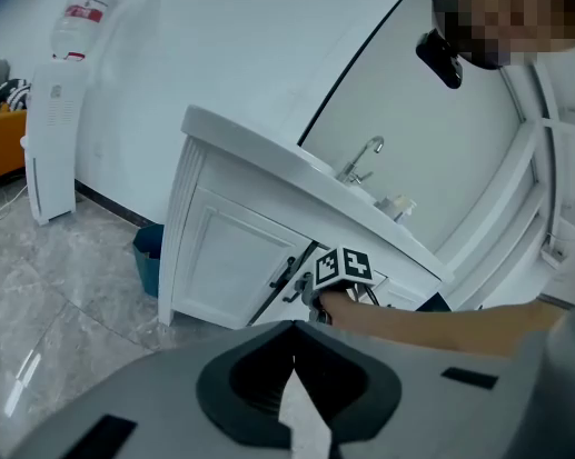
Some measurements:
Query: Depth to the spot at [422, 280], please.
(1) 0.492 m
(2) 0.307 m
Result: 1
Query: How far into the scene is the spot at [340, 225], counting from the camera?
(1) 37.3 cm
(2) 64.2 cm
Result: 1
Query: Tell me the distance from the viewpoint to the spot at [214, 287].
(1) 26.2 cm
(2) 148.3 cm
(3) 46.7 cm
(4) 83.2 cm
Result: 3
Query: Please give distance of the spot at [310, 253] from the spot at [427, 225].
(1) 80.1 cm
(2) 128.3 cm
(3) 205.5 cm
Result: 2
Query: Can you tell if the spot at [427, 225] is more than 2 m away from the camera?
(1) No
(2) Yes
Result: 1
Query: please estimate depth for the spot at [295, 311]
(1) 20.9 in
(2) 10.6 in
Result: 1
